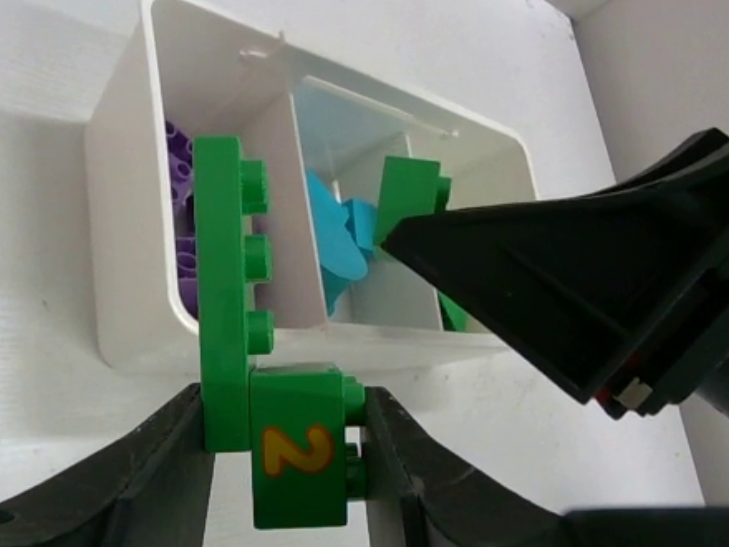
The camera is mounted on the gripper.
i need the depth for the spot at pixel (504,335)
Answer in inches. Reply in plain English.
The spot at pixel (504,335) is at a depth of 8 inches.
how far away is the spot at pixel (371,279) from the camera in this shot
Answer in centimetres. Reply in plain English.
The estimated depth of the spot at pixel (371,279) from the camera is 39 centimetres.
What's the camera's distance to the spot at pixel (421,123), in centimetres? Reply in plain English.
The distance between the lens and the spot at pixel (421,123) is 38 centimetres.
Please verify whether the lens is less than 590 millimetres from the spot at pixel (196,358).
yep
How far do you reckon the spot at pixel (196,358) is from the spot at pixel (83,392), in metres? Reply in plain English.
In the real scene, the spot at pixel (196,358) and the spot at pixel (83,392) are separated by 0.05 metres, point to point.
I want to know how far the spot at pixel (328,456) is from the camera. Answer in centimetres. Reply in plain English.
In this image, the depth of the spot at pixel (328,456) is roughly 13 centimetres.
